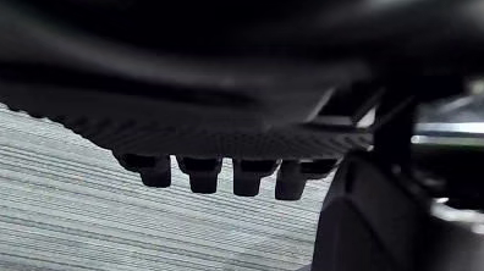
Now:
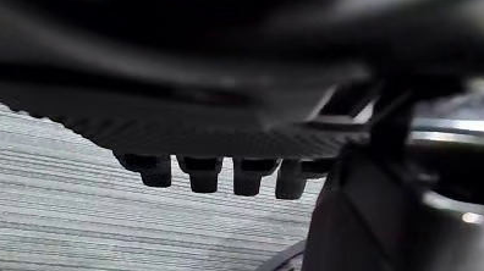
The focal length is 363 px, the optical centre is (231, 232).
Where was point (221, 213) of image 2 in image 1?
[239, 228]
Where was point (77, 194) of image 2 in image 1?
[102, 200]
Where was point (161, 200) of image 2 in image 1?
[182, 212]
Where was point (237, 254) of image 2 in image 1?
[251, 270]
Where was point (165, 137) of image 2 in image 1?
on the gripper
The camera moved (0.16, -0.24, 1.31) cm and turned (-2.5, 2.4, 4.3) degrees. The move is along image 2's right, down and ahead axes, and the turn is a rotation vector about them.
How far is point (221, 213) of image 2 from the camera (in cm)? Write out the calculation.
Same point in image 1: (239, 228)
Lens distortion: small
Without the rotation = (239, 228) rotated by (2.5, -2.4, -4.3) degrees = (223, 212)
Shift in x = 223 - 221 = 2 px, too small to triangulate
Depth by eye ~ 68.0 cm
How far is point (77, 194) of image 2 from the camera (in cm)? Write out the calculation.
Same point in image 1: (102, 200)
Lens distortion: small
Without the rotation = (102, 200) rotated by (2.5, -2.4, -4.3) degrees = (81, 194)
Shift in x = 81 - 77 = 4 px, too small to triangulate
Depth by eye ~ 60.4 cm
